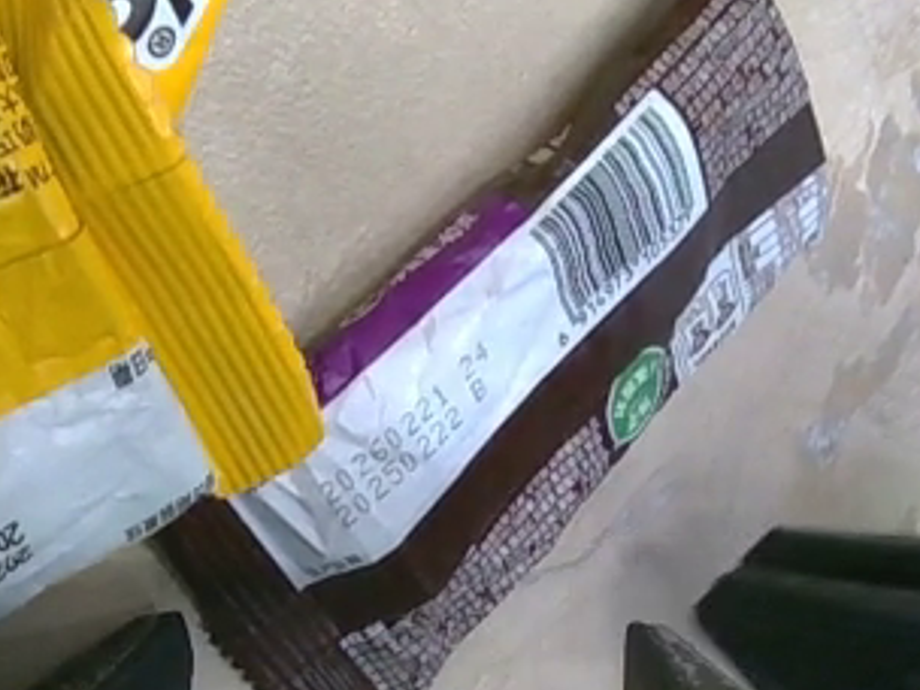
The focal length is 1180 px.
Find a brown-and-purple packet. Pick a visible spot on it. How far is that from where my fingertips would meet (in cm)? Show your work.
Where the fingertips would meet: at (398, 644), depth ≈ 14.8 cm
Brown-and-purple packet: at (500, 370), depth ≈ 16.0 cm
Forward = object depth - fingertip depth = 16.0 - 14.8 = 1.2 cm
Right of the fingertips ≈ 1.3 cm
Down from the fingertips ≈ -3.5 cm
Straight-line distance = √(forward² + right² + down²) = √(1.2² + 1.3² + (-3.5)²) = 3.9 cm
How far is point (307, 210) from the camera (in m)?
0.148
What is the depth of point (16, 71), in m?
0.094
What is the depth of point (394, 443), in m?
0.149
